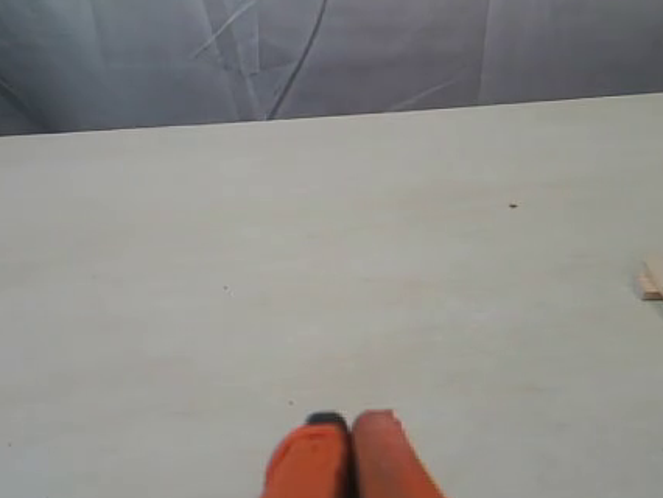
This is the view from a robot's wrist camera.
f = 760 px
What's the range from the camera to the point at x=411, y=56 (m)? 0.836
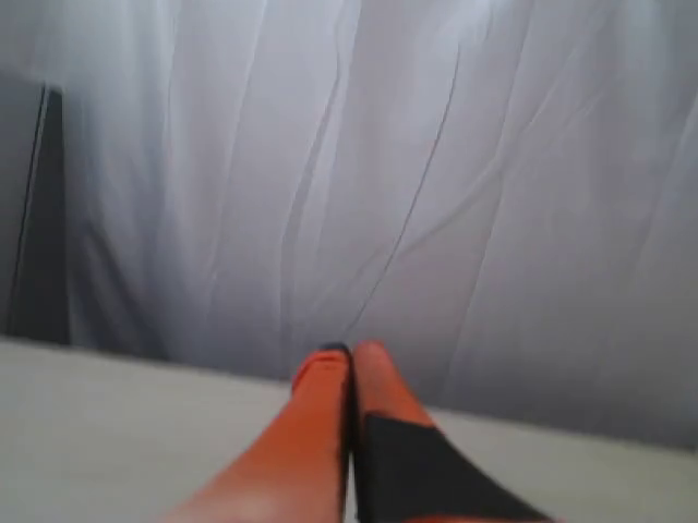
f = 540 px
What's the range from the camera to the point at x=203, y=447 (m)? 0.553
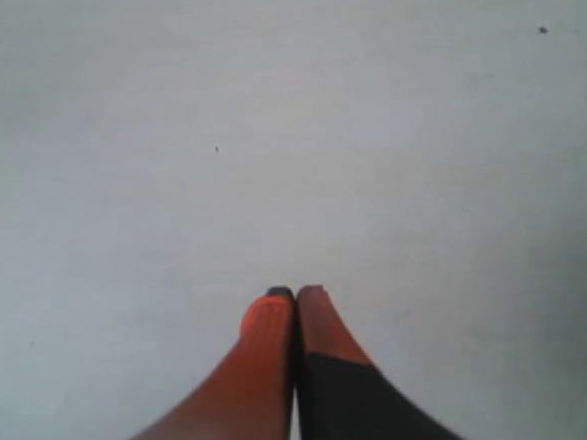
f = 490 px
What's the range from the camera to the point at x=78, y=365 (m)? 0.286
